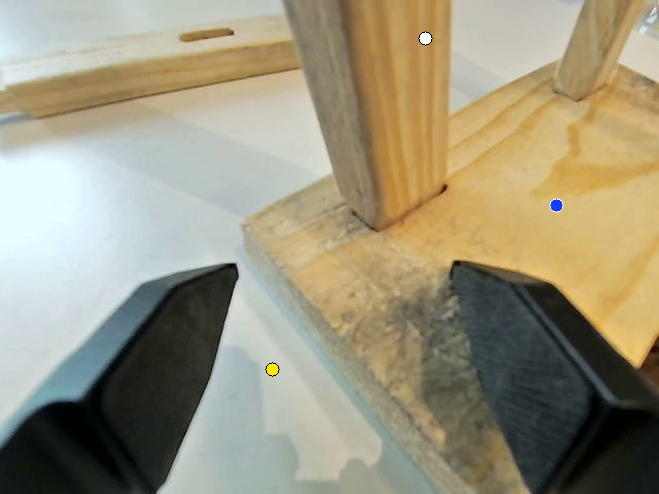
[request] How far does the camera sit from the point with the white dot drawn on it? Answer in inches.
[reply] 3.1
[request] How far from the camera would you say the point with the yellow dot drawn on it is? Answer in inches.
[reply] 4.4
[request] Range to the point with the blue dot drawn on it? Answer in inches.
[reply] 4.9
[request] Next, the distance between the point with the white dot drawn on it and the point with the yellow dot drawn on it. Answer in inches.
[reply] 4.4
